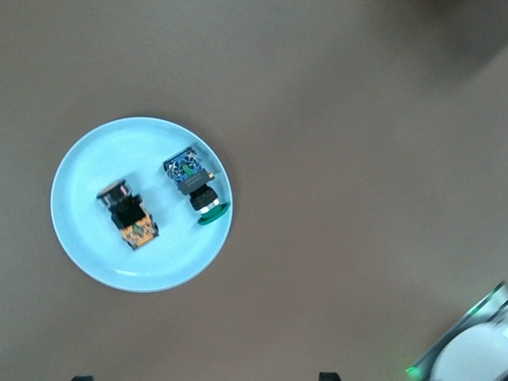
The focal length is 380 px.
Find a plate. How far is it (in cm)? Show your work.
Position in the image: (128, 148)
Endpoints: (141, 117), (141, 291)
Apparent size = 291 − 117 = 174 px
Physical size ≈ 18.5 cm
Depth = focal length × physical size ÷ apparent size = 380 × 18.5 ÷ 174 = 40.4 cm
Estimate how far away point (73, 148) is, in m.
0.360
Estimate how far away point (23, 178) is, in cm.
37.4
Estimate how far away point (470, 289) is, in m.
0.560
